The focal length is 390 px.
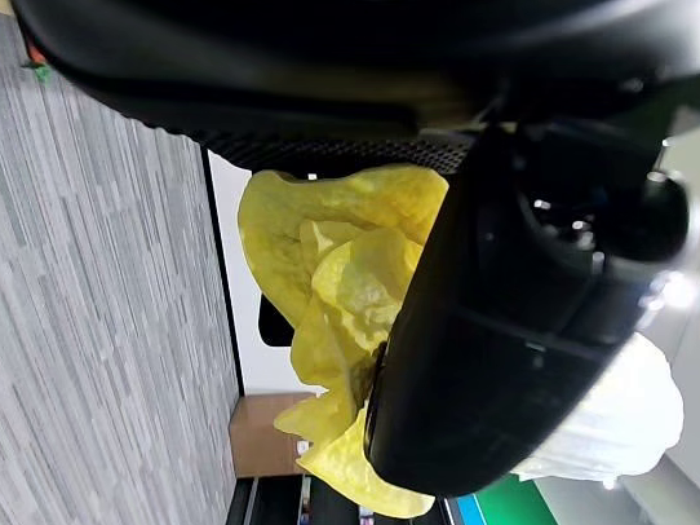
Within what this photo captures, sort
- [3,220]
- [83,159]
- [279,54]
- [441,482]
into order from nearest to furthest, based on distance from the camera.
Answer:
[279,54] < [441,482] < [3,220] < [83,159]

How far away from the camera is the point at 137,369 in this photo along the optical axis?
167.3 centimetres

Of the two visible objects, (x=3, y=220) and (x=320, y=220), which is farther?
(x=3, y=220)

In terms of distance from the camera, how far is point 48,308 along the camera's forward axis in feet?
3.923

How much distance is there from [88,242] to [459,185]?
162.3 centimetres

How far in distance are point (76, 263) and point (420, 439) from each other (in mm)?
1557

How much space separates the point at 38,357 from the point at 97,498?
0.570 metres

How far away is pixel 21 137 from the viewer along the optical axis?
1.140 meters

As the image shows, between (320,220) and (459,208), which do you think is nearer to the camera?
(459,208)

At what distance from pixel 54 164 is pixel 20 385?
65.2 centimetres

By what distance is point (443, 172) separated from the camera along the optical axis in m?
0.092

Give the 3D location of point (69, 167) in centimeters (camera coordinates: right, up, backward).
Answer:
(-90.1, 30.3, -134.1)

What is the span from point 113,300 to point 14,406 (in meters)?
0.532

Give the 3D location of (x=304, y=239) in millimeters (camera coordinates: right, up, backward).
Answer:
(-12, 6, -103)

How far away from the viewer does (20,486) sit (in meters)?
1.039

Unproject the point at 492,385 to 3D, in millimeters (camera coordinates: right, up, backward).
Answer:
(24, -21, -65)

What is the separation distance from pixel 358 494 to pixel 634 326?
0.326 ft

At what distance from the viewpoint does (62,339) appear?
4.100 ft

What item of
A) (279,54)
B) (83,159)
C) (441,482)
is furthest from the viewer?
(83,159)

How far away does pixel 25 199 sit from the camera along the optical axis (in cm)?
114.0

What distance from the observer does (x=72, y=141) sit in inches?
53.73

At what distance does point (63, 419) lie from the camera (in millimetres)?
1220

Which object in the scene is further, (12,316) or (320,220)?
(12,316)
